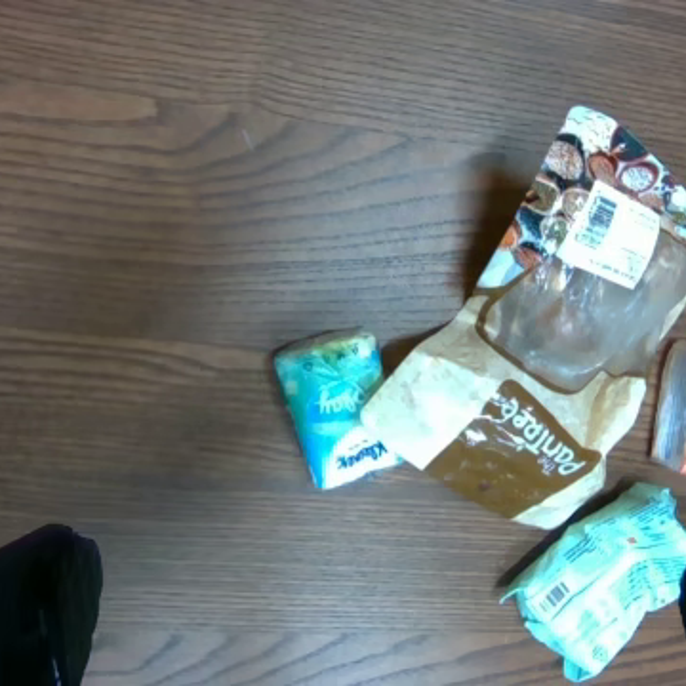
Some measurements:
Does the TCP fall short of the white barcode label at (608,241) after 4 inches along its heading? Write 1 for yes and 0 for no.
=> 1
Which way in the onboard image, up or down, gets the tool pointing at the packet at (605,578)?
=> down
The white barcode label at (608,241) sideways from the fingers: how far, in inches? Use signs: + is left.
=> -4.2
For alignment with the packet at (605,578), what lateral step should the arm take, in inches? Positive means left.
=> -5.0
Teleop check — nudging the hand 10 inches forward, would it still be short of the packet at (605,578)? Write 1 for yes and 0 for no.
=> 0
